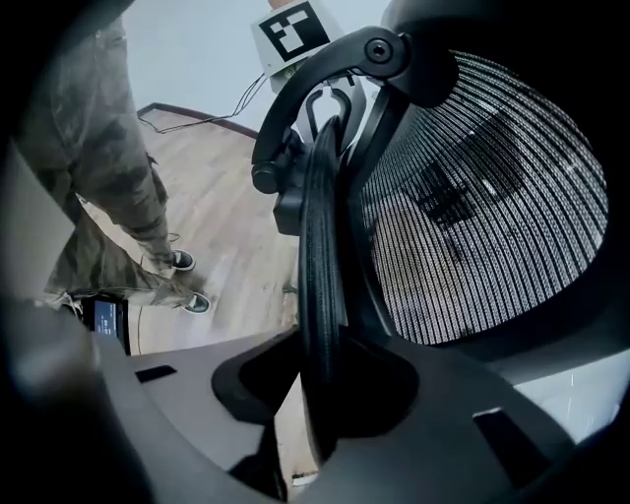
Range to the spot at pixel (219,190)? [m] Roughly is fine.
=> about 0.97 m
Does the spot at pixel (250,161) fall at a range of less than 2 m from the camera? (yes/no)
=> yes
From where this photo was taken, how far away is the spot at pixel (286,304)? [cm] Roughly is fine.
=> about 90 cm
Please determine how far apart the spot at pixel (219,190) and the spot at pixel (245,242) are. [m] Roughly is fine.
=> about 0.49 m
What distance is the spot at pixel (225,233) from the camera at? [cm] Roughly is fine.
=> about 89 cm
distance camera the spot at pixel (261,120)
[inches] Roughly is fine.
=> about 49 in
